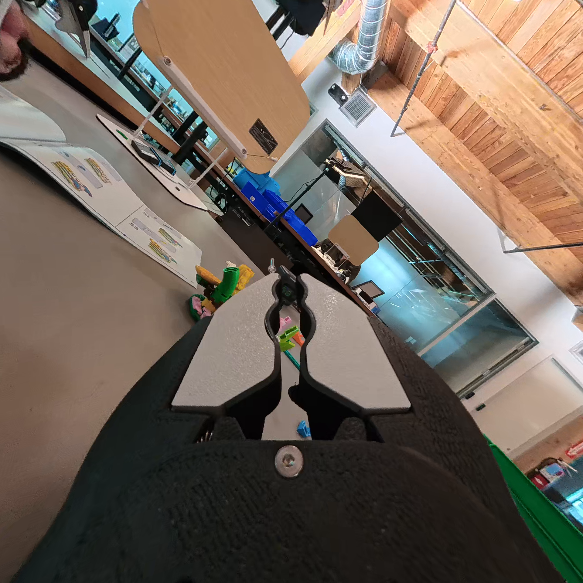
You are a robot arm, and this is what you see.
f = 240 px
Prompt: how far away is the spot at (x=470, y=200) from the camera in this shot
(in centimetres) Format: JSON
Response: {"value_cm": 361.7}

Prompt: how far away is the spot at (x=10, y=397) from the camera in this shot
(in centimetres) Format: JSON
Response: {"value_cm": 9.5}

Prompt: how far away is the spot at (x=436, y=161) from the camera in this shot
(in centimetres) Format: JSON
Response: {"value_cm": 357.7}

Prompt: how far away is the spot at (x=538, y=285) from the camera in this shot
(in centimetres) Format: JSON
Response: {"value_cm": 358.3}

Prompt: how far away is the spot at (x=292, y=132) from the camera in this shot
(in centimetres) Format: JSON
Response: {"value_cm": 61.4}

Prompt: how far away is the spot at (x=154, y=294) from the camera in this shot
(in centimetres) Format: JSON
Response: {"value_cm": 21.2}

